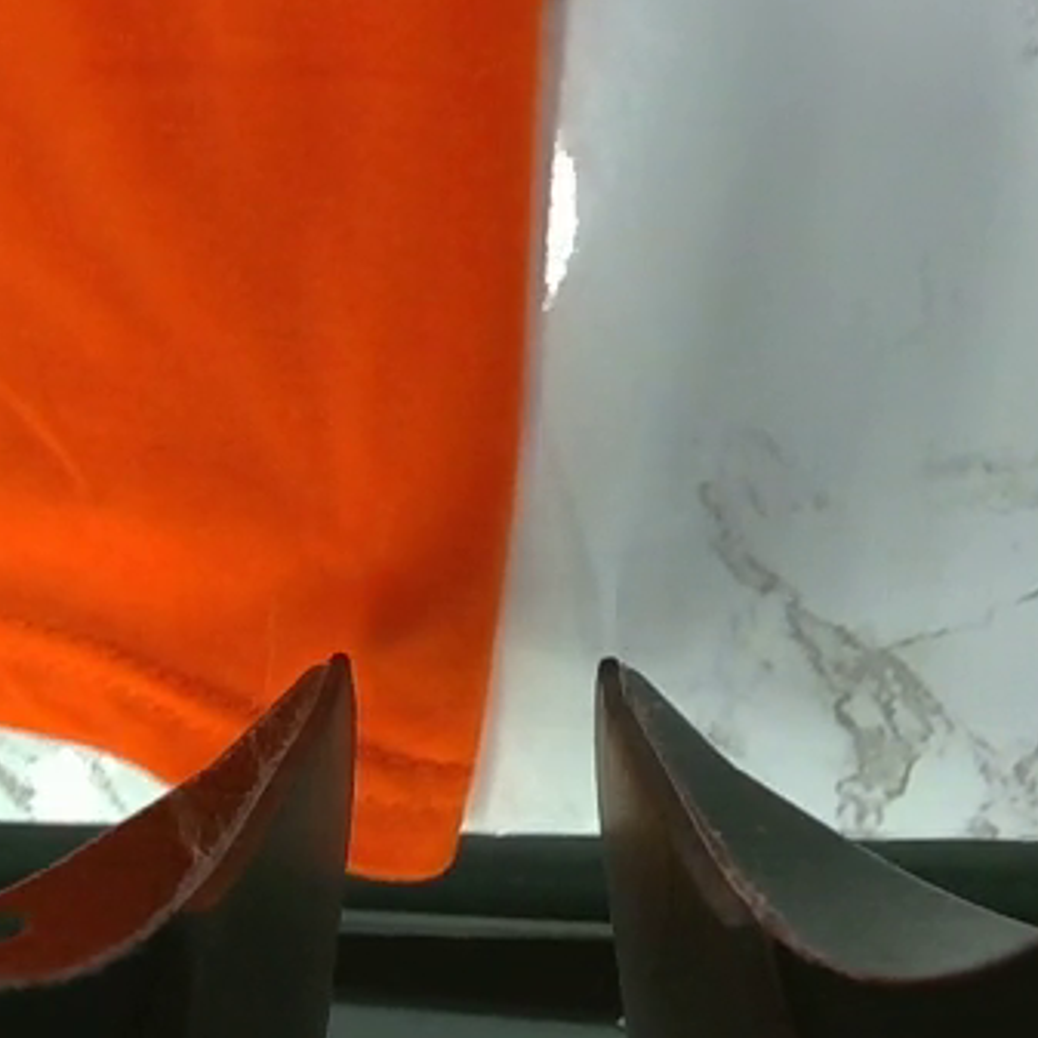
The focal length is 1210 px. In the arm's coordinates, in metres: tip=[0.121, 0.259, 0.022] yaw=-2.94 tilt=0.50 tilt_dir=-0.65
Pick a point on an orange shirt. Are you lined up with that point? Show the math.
Orange shirt: at (23, 167)
Spot straight below the gripper: (497, 651)
Error right in the image ≈ -0.060 m
Error up in the image ≈ 0.058 m
Image right, in the arm's axes = (cos(yaw), sin(yaw)) = (cos(-2.94), sin(-2.94)) = (-0.980, -0.200)
Image up, in the arm's axes = (-sin(yaw), cos(yaw)) = (0.200, -0.980)
Move = error right · image right + error up · image up = -0.060 · (-0.980, -0.200) + 0.058 · (0.200, -0.980) = (0.070, -0.045) m
Goal = tip + move = (0.121, 0.259) + (0.070, -0.045) = (0.191, 0.214) m
Length of the move = √(0.070² + (-0.045)²) = 0.083 m
Lined up (within 0.02 m)? 0.083 ≥ 0.02, so no
